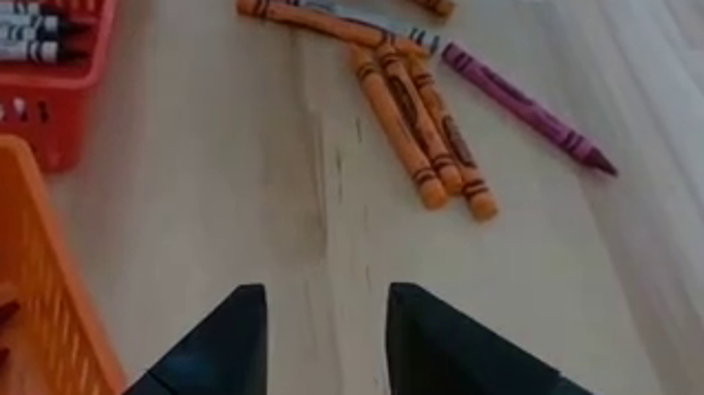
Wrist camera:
camera to pixel column 188, row 27 distance pls
Tell me briefly.
It's about 12.7 in away.
Checking: how far is pixel column 54, row 91 from my camera right now? Tell me briefly.
8.4 in or so.
Order pixel column 1, row 219 and pixel column 162, row 389 by distance to the camera: which is closest? Tell me briefly.
That would be pixel column 162, row 389.
Farther one, pixel column 585, row 367 or pixel column 424, row 14? Tell me briefly.
It would be pixel column 424, row 14.
Please report the distance between the lens and pixel column 378, row 104. Tell me briefly.
The depth is 12.2 in.
